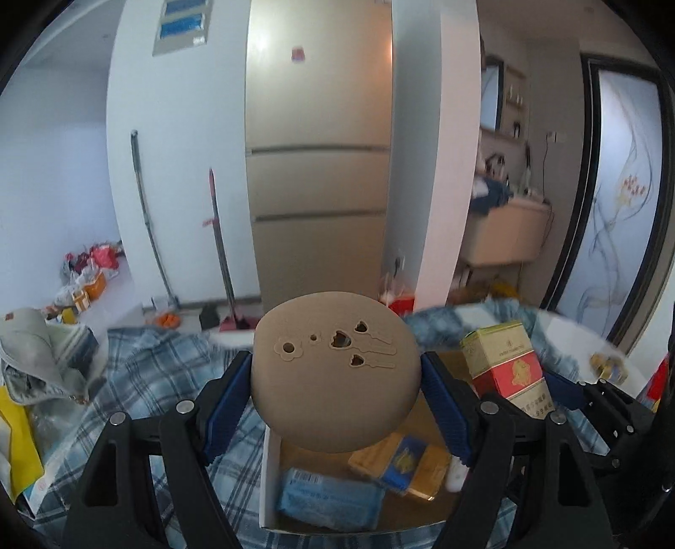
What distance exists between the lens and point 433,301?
1.397m

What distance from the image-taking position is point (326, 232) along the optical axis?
956 mm

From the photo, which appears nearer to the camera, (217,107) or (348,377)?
(348,377)

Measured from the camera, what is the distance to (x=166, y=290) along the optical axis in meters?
1.416

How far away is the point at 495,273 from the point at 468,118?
148.7 centimetres

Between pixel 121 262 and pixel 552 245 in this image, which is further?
pixel 121 262

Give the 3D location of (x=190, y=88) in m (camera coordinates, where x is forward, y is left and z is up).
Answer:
(0.878, 0.751, 1.008)

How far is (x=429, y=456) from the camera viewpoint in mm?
185

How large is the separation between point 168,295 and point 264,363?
170.7cm

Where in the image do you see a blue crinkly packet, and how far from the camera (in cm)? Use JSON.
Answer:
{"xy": [329, 503], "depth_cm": 14.5}

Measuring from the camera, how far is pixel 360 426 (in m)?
0.087

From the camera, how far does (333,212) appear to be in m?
0.924

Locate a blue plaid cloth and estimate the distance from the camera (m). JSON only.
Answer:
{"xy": [139, 380], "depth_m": 0.221}

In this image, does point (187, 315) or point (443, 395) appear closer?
point (443, 395)

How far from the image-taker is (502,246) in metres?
1.289

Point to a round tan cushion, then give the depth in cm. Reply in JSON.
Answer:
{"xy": [336, 376], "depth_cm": 9.8}

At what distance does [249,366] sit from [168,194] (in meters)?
1.468

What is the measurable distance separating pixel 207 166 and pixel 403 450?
142.2cm

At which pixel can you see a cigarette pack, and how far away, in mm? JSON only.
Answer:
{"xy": [504, 365], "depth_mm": 139}

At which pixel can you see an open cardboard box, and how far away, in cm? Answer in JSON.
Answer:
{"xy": [270, 477], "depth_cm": 15.4}

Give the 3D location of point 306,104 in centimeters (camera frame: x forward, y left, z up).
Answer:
(70.0, 10.0, 59.5)

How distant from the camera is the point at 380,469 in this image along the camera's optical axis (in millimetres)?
176
